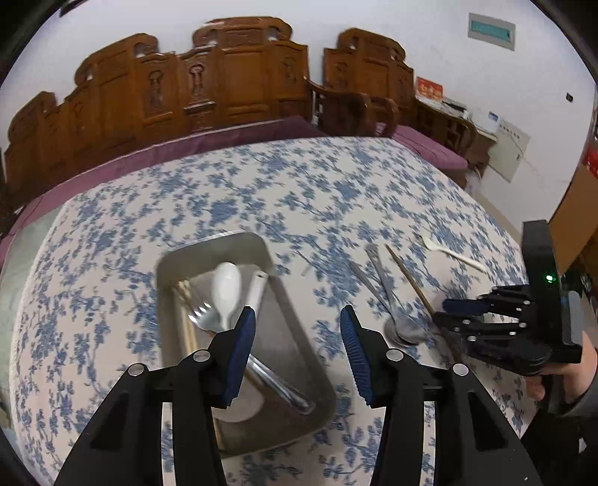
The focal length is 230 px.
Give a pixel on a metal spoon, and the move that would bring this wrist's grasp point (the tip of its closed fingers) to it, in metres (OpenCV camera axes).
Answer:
(402,329), offset (0.118, 0.051, 0.103)

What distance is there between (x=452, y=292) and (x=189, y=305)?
1.128 feet

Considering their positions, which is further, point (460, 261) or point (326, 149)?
point (326, 149)

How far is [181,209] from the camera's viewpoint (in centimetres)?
35.9

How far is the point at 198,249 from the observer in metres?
0.239

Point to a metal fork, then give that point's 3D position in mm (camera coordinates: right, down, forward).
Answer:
[209,321], at (-91, 69, 217)

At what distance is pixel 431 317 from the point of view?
0.241 metres

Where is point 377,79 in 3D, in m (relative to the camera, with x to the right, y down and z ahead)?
(0.500, -1.109, 1.085)

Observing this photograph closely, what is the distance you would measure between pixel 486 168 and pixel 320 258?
6.136ft

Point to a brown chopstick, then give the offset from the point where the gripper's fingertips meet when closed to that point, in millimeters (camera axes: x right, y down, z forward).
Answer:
(407, 276), offset (148, -5, 157)

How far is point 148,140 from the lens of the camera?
34.53 inches

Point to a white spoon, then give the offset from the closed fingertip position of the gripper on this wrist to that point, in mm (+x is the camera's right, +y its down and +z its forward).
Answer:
[226,288], offset (-80, 3, 115)

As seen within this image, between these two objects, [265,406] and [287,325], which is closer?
[265,406]

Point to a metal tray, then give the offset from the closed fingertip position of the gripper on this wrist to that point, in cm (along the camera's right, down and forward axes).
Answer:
[299, 359], offset (0.1, 6.8, 7.9)

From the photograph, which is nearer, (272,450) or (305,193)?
(272,450)

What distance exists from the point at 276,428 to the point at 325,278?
0.180m

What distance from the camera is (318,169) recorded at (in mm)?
468

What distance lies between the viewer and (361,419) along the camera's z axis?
0.169 meters

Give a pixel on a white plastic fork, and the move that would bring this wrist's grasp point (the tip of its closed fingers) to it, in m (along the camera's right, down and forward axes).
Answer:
(452, 254), offset (0.252, -0.034, 0.185)

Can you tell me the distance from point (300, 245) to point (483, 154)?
1808mm

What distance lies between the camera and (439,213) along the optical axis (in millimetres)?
397

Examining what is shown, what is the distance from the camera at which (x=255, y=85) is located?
3.078 ft

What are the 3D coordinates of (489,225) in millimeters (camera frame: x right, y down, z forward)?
(445, -66, 395)
